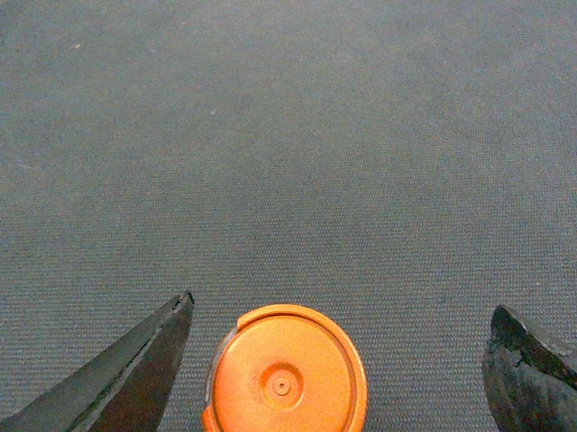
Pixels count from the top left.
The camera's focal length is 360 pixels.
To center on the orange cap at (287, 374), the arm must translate left.
